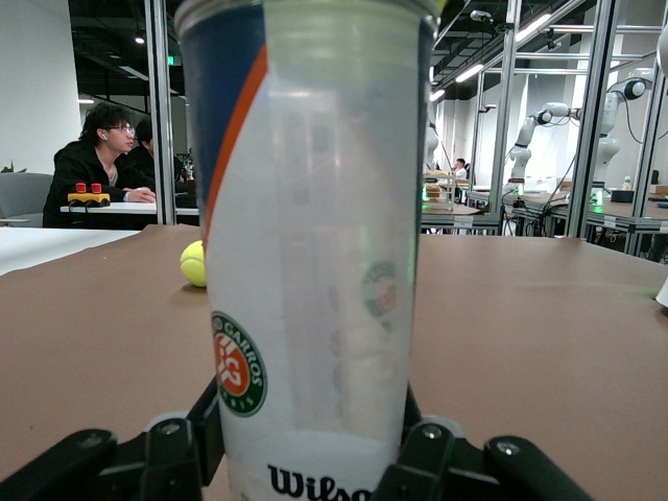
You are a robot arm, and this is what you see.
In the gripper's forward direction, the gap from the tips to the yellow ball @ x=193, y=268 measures 40.0 centimeters.
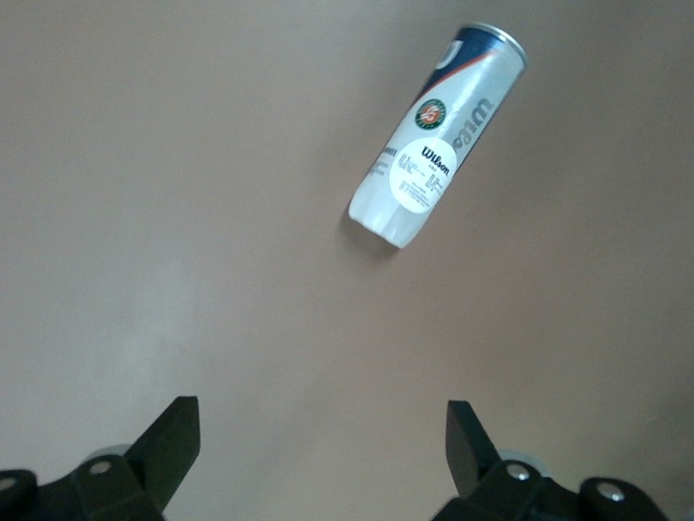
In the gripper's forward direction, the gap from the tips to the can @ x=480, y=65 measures 23.5 centimeters.
